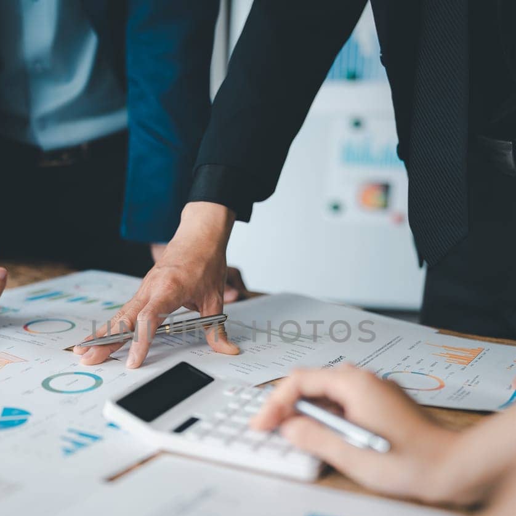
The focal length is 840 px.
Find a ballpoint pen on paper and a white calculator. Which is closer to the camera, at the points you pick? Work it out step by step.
Ballpoint pen on paper: pixel (161, 330), depth ≈ 72.7 cm
White calculator: pixel (207, 422), depth ≈ 55.9 cm
Depths: 55.9 < 72.7
Closer: white calculator
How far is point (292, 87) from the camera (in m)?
0.840
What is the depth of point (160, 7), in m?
0.948
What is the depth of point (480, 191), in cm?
91.8
